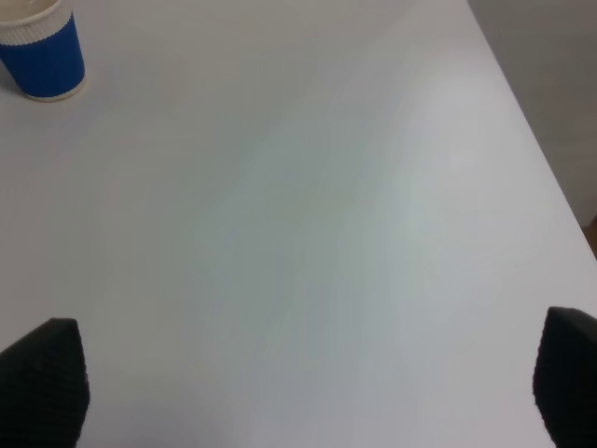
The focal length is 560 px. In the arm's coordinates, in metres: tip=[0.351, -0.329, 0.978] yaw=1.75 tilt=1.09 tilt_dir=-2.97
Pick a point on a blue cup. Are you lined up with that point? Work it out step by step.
Blue cup: pixel (40, 56)
Spot straight below the gripper: below the image
Offset right in the image ≈ -0.212 m
Offset up in the image ≈ 0.355 m
Image right, in the arm's axes = (cos(yaw), sin(yaw)) = (cos(1.75), sin(1.75)) = (-0.178, 0.984)
Image up, in the arm's axes = (-sin(yaw), cos(yaw)) = (-0.984, -0.178)
Move = offset right · image right + offset up · image up = -0.212 · (-0.178, 0.984) + 0.355 · (-0.984, -0.178) = (-0.312, -0.272) m
New position = tip + move = (0.351, -0.329) + (-0.312, -0.272) = (0.039, -0.601) m
Length of the move = √((-0.312)² + (-0.272)²) = 0.414 m
Lined up (within 0.02 m)? 0.414 ≥ 0.02, so no
